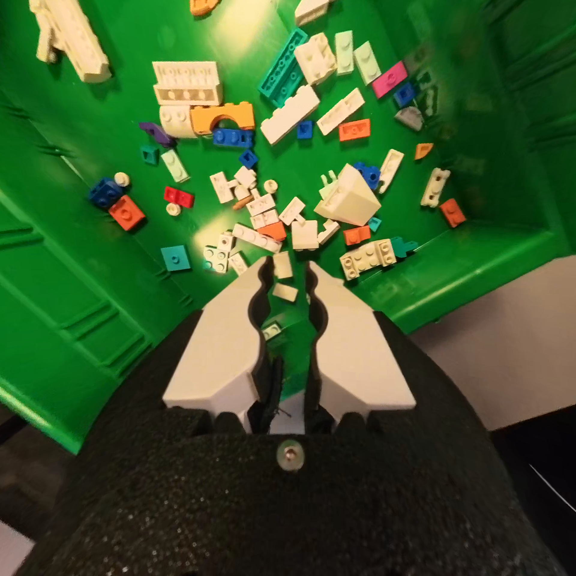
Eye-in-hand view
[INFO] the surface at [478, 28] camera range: 8.6 cm.
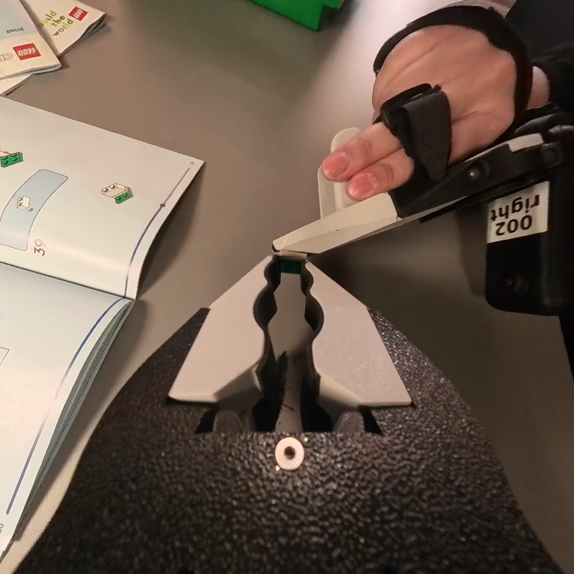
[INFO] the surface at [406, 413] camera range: 6.1 cm.
